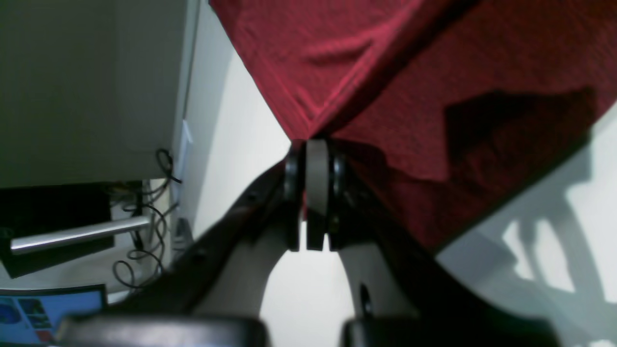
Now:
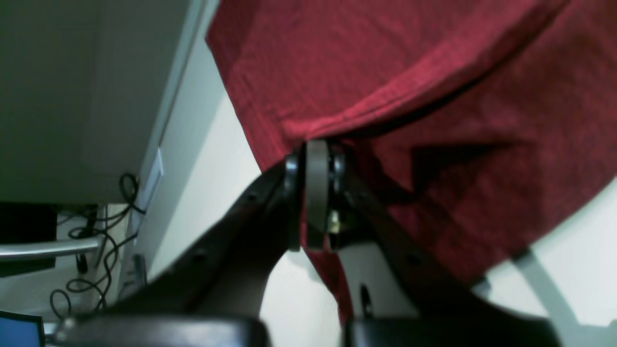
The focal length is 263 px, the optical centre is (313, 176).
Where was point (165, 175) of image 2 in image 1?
[193, 143]
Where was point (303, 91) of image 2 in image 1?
[300, 25]
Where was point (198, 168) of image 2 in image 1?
[220, 128]
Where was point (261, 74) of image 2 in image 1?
[263, 21]
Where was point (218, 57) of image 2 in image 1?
[222, 17]
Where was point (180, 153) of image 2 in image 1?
[203, 119]
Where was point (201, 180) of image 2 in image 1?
[224, 137]
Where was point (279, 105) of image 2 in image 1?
[281, 45]
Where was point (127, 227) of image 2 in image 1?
[169, 197]
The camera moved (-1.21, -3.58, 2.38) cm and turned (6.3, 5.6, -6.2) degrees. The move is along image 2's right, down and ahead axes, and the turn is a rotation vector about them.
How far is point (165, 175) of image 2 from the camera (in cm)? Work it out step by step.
Match in image 1: (193, 143)
Lens distortion: small
With the camera's turn undone = (193, 143) rotated by (-6.3, -5.6, 6.2) degrees = (165, 156)
Shift in y = 156 - 175 = -19 px
Pixels from centre = 156 - 176 = -20 px
Depth = (focal length * move down - pixels from centre * move ahead) / shift = (263 * (-3.58) - (-20) * 2.38) / (-19) = (-941.54 - (-47.6)) / (-19) = -893.94 / (-19) = 47.0 cm
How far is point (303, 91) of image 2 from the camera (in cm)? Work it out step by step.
Match in image 1: (300, 25)
Lens distortion: small
With the camera's turn undone = (300, 25) rotated by (-6.3, -5.6, 6.2) degrees = (290, 59)
Shift in y = 59 - 91 = -32 px
Pixels from centre = 59 - 176 = -117 px
Depth = (focal length * move down - pixels from centre * move ahead) / shift = (263 * (-3.58) - (-117) * 2.38) / (-32) = (-941.54 - (-278.46)) / (-32) = -663.08 / (-32) = 20.7 cm
